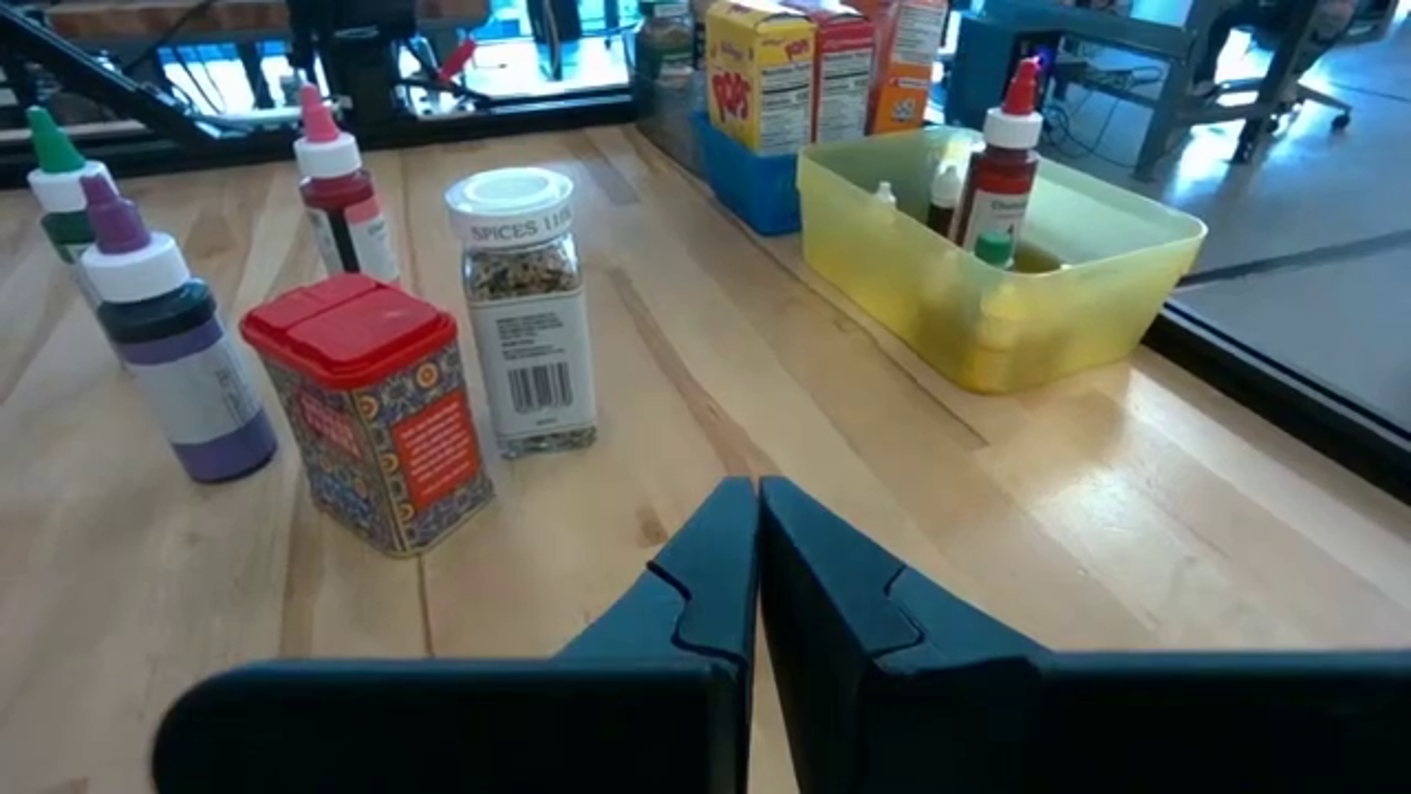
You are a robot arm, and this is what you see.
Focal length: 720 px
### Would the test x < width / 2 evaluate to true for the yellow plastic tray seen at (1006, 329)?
no

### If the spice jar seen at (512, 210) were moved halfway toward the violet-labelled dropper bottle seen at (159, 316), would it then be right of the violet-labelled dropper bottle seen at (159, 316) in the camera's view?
yes

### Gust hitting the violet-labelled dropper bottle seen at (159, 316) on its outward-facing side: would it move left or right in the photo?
right

